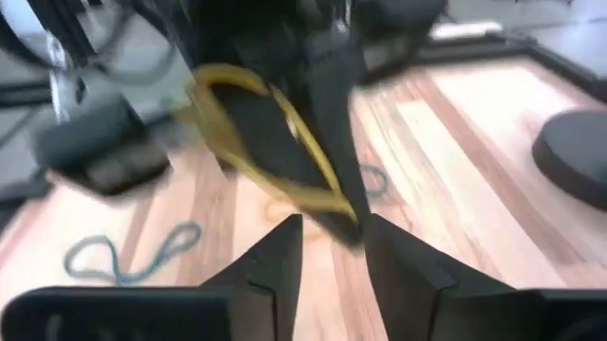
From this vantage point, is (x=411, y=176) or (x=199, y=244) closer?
(x=199, y=244)

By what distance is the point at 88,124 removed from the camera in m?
0.108

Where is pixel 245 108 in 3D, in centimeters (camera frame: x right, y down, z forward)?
(-2.3, -2.5, 11.9)

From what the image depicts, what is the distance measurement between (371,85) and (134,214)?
26.7cm

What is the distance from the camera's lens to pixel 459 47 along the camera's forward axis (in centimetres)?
53.6

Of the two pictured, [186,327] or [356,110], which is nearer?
[186,327]

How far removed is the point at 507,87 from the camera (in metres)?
0.459

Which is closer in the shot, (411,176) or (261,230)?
(261,230)

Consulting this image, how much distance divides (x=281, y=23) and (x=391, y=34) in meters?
0.057

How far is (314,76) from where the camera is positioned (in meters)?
0.127

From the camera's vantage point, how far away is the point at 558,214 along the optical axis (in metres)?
0.285

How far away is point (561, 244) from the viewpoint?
0.858 feet

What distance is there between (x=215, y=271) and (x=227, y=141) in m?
0.179

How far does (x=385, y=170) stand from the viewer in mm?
341

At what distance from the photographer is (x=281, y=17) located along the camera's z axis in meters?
0.129

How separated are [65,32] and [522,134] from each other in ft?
2.019

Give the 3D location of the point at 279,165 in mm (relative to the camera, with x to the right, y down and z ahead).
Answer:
(-10, -3, 123)
